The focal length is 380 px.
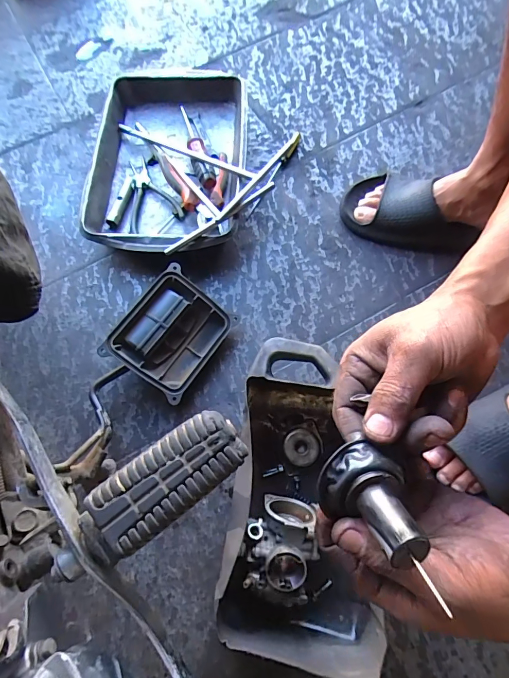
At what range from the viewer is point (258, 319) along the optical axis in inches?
22.57

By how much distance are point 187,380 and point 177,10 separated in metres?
0.807

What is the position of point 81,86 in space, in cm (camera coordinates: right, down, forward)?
(-33.5, -48.8, 73.7)

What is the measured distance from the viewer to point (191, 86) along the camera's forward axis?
69.7 cm

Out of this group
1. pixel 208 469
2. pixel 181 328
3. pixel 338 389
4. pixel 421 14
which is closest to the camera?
pixel 208 469

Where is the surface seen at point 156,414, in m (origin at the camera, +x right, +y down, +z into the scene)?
(-0.136, 0.105, 0.532)

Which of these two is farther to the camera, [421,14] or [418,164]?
[421,14]

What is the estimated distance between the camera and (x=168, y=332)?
53.6cm

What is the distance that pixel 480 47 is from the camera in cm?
73.2

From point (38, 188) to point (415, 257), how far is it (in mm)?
641

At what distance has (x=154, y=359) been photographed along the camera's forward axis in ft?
1.742

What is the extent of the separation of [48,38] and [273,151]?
562 millimetres

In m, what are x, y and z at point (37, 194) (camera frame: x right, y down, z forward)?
(-0.375, -0.249, 0.660)

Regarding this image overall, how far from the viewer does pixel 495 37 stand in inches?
29.03

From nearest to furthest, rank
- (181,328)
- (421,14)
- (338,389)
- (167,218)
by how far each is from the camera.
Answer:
1. (338,389)
2. (181,328)
3. (167,218)
4. (421,14)

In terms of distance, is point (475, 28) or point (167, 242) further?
point (475, 28)

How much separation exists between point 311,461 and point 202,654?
25.2cm

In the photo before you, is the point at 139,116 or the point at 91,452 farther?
the point at 139,116

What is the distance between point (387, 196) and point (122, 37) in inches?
25.91

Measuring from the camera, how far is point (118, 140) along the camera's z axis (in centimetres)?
68.1

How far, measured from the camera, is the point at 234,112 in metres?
0.703

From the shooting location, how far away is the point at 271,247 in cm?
61.2

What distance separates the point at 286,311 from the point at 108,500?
1.338 feet
